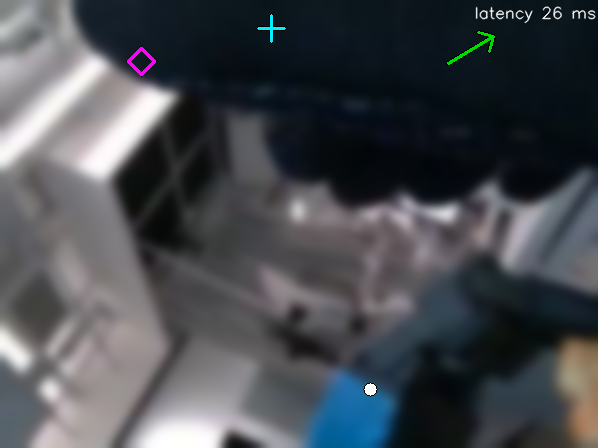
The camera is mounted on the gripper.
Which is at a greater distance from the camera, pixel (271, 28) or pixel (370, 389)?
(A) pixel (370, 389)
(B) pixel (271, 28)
A
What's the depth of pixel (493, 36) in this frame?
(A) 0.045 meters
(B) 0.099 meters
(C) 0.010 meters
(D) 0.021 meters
B
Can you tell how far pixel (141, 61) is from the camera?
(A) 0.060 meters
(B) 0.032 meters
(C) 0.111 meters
C
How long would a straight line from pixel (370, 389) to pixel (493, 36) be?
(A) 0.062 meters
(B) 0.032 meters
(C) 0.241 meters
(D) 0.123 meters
D
